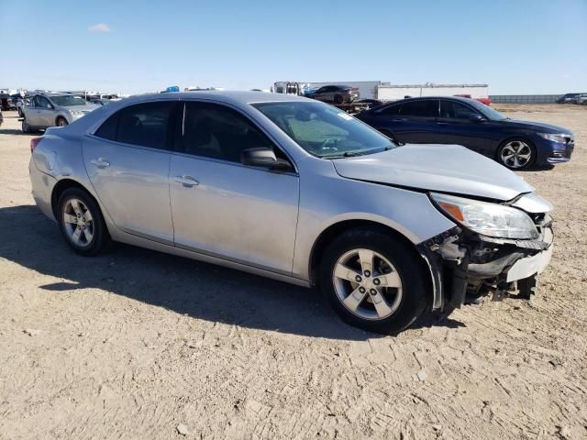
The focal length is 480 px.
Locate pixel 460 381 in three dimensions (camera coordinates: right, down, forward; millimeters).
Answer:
(995, 962, 2871)

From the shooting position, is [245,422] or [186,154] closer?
[245,422]

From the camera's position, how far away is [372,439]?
2.41 m

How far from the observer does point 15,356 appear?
3.19m

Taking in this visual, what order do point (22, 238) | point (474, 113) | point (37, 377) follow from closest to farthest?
point (37, 377), point (22, 238), point (474, 113)

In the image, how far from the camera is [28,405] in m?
2.68

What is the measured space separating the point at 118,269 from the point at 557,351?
12.3 feet

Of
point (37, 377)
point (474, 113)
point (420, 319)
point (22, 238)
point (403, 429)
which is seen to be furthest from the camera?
point (474, 113)

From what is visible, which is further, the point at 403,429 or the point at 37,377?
the point at 37,377

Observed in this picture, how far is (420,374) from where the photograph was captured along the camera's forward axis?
295cm

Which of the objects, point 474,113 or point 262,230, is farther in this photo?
point 474,113

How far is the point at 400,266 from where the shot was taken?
3184 millimetres

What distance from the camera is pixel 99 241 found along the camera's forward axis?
479 cm

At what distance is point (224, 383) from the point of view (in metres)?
2.87

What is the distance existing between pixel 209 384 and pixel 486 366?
172cm

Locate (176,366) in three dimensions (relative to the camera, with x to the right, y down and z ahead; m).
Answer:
(-0.74, 0.93, 3.06)

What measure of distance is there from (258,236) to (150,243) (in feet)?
4.17

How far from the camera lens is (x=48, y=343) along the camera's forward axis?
335 centimetres

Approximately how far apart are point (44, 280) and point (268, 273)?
2.16 m

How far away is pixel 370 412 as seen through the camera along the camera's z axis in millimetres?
2609

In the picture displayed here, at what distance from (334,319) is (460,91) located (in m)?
45.7

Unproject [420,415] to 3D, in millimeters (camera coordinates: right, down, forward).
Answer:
(679, 1047, 2584)

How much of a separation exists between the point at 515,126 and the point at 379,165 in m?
7.82
